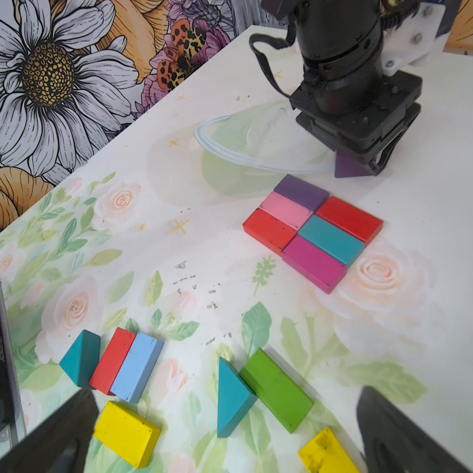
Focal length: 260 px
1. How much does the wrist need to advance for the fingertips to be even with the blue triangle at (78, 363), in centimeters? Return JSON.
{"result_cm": 13.6}
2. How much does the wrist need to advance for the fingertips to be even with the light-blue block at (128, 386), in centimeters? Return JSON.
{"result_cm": 11.5}
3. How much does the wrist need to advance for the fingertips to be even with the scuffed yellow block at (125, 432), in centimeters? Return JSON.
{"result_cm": 8.4}
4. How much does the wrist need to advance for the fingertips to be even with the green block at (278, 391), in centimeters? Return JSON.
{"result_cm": 8.6}
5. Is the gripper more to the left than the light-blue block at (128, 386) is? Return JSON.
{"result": false}
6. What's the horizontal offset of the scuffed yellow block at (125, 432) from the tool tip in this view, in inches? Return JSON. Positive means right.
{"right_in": -3.7}
